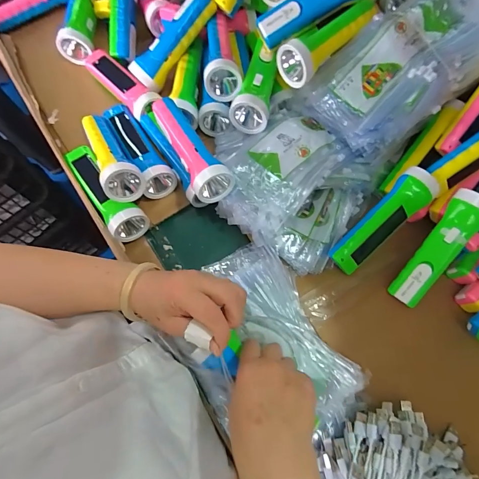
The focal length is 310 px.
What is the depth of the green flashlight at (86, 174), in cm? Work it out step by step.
Edges: (70, 151), (139, 238)
Actual size ≈ 16.5 cm
Size in pixels = √((139 - 70)² + (238 - 151)²) = 111 px
Distance from the camera = focal length × actual size / size in pixels = 310 × 16.5 / 111 = 46.1 cm
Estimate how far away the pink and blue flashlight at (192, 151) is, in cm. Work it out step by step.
Edges: (152, 105), (226, 196)
Actual size ≈ 17.0 cm
Size in pixels = √((226 - 152)² + (196 - 105)²) = 117 px
Distance from the camera = focal length × actual size / size in pixels = 310 × 17.0 / 117 = 45.0 cm
